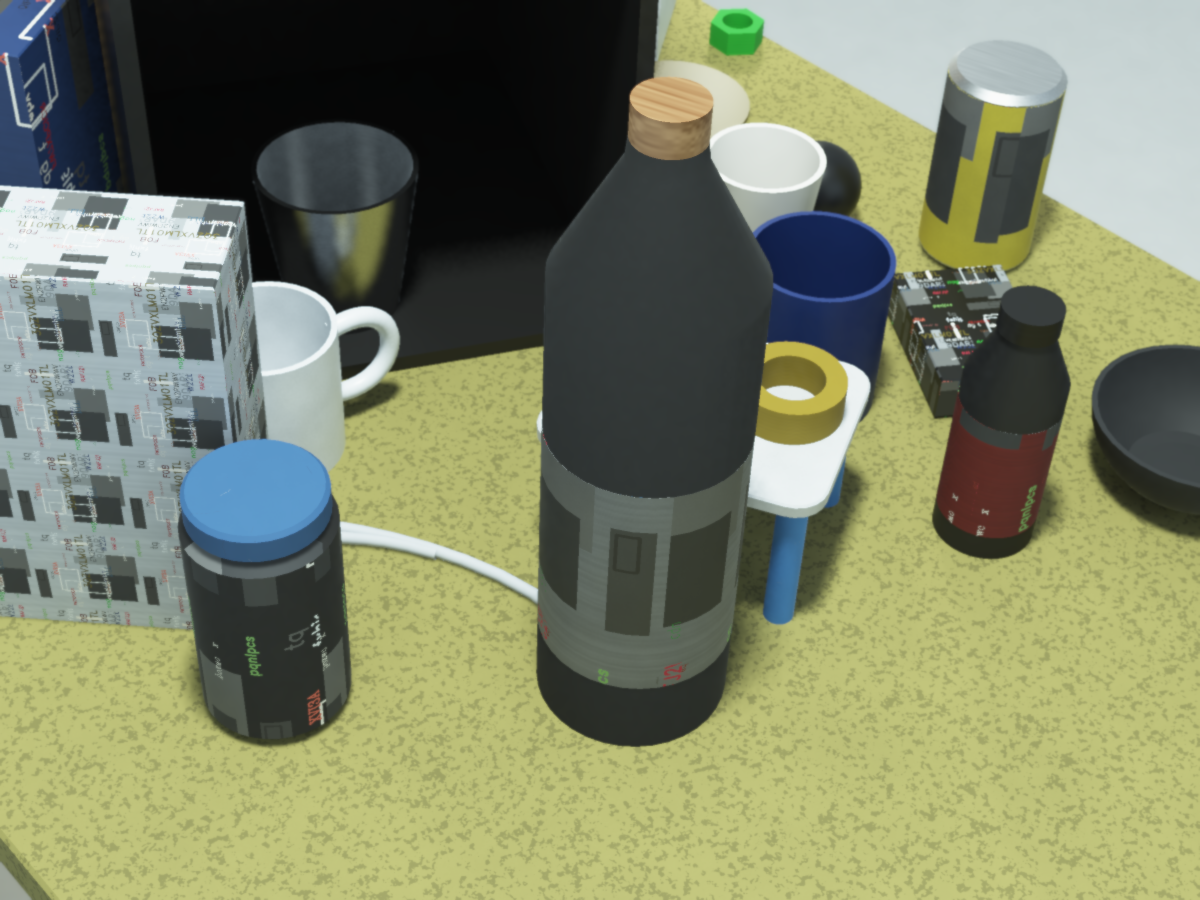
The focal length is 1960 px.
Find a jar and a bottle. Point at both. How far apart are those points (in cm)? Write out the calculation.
Jar: at (266, 587), depth ≈ 80.3 cm
Bottle: at (648, 431), depth ≈ 75.1 cm
Offset in the image plane ≈ 16.7 cm
Depth offset = 80.3 - 75.1 = 5.2 cm
Total distance = √(offset in the image plane² + depth offset²) = √(16.7² + 5.2²) = 17.5 cm
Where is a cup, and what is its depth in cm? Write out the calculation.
Position in the image: (339, 180)
Edges: (260, 205), (409, 226)
Size in the image = √((409 - 260)² + (226 - 205)²) = 150 px
Physical size ≈ 7.8 cm
Distance from the camera = focal length · physical size / size in the image = 1960 · 7.8 / 150 = 101.9 cm
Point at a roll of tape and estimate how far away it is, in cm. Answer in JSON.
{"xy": [807, 377], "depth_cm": 93.3}
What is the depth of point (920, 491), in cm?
100.9
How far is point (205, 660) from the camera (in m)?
0.85
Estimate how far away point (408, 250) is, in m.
1.13
